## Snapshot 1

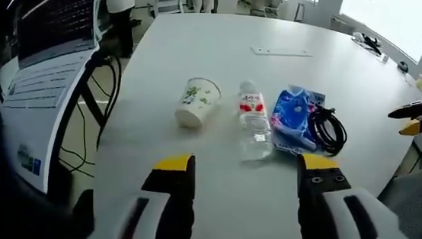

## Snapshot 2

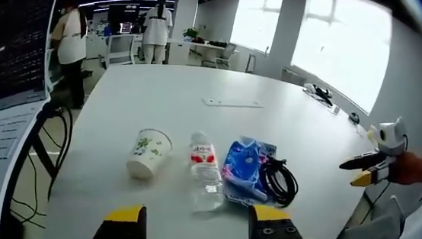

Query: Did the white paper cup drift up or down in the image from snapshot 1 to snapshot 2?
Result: down
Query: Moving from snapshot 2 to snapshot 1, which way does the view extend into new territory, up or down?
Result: down
